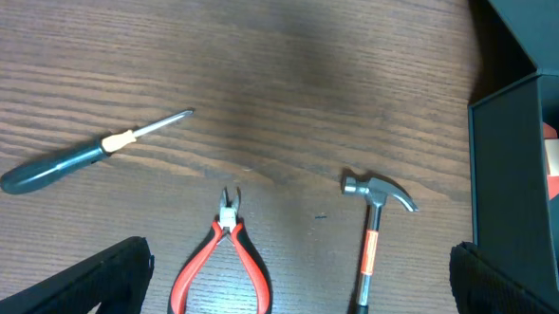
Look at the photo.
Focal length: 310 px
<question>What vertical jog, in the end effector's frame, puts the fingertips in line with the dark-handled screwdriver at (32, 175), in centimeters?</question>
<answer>Go 4.9 centimeters down.</answer>
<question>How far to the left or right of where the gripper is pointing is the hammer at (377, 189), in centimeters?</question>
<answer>Probably 6.5 centimeters to the right.</answer>
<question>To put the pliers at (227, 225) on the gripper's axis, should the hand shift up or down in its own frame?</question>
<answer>The gripper should go down.</answer>
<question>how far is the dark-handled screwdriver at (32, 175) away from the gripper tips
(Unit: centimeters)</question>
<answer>24.5 centimeters from the fingertips.</answer>
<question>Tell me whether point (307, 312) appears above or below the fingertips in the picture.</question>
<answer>In the picture, point (307, 312) is below the fingertips.</answer>
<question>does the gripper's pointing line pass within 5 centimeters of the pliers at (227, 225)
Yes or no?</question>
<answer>No</answer>
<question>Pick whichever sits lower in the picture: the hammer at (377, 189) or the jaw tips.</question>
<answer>The jaw tips are lower in the picture.</answer>
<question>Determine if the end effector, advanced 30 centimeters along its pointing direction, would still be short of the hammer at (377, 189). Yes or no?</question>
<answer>No</answer>
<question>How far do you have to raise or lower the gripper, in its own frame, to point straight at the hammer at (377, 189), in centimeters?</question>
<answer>It's 7.5 centimeters down.</answer>
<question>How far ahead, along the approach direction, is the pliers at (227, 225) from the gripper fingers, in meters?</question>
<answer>That'd be 0.125 meters.</answer>
